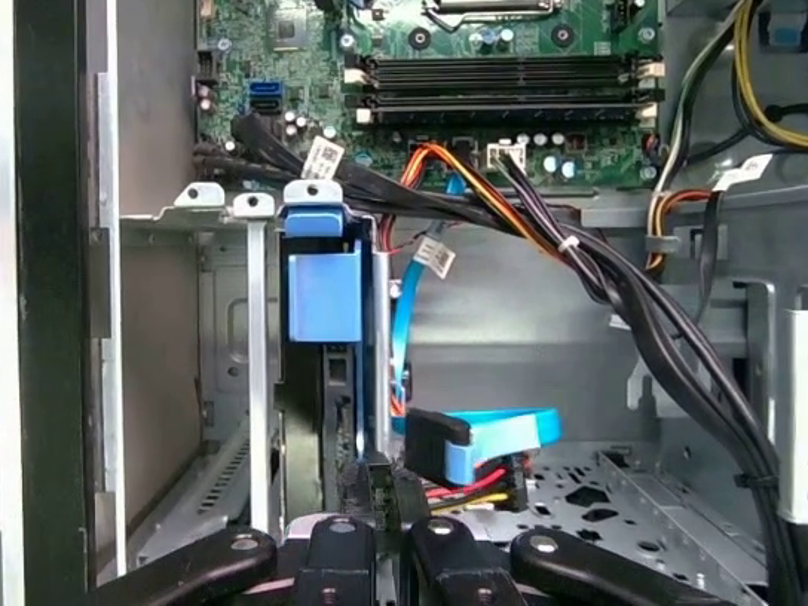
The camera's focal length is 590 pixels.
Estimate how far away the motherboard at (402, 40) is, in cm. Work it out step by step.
Real size: about 24.2 cm
Endpoints: (199, 40), (658, 40)
Size in pixels = 658 - 199 = 459 px
Depth = focal length * real size / size in pixels = 590 * 24.2 / 459 = 31.1 cm
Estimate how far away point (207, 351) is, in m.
0.331
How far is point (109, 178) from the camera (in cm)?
16.7
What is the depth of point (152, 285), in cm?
25.7
